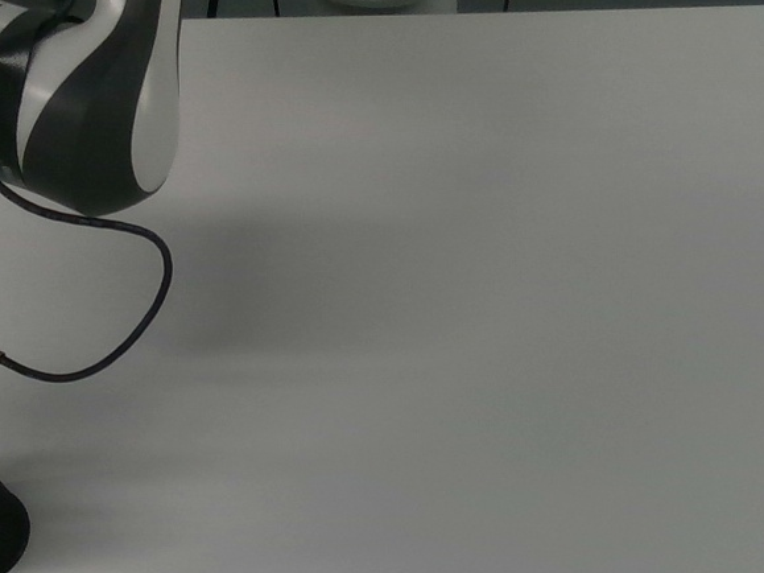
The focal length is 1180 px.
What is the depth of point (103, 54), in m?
0.627
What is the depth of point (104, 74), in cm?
62.3
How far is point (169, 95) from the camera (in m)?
0.657
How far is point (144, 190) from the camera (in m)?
0.670
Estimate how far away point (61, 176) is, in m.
0.641
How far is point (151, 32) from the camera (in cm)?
63.9
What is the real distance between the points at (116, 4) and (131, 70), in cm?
3.6
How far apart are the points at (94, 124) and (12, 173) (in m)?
0.070
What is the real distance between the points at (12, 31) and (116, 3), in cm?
5.7
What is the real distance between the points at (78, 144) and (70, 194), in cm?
3.6
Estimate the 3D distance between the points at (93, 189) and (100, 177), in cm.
1.0
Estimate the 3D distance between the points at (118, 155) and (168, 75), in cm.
5.8
